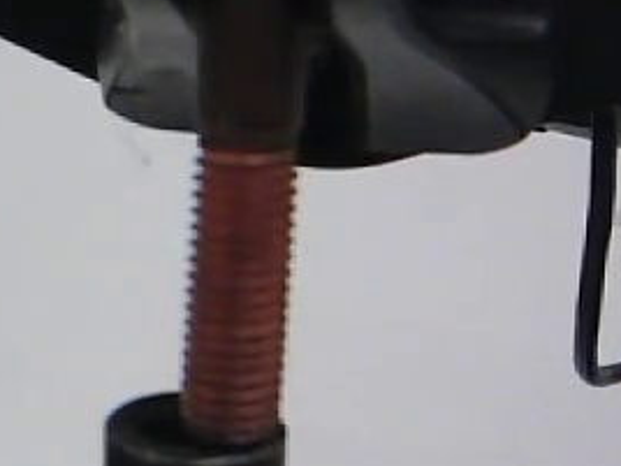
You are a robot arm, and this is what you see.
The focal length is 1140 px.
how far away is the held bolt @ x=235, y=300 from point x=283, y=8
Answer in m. About 0.03 meters apart.
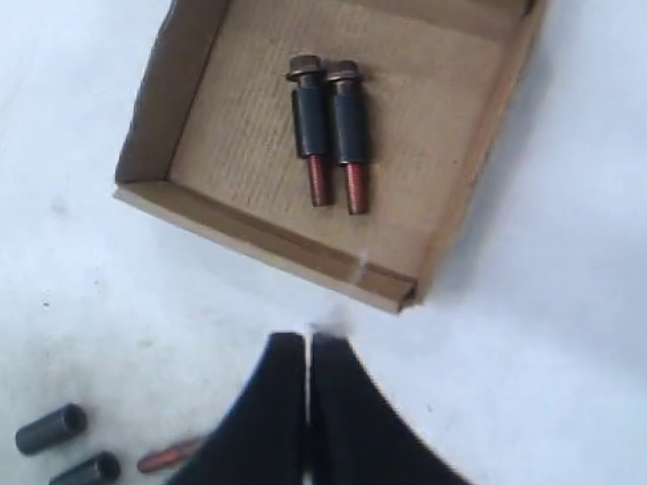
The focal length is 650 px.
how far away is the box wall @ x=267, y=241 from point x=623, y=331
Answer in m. About 0.16 meters apart.
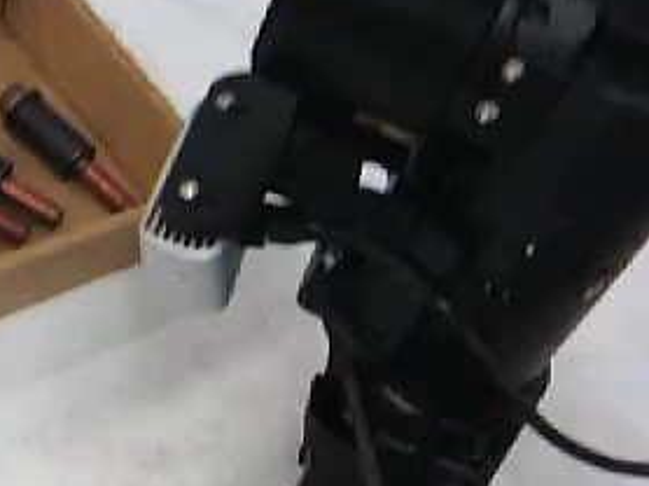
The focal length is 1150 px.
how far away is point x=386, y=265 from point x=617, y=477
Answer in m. About 0.23 meters apart.
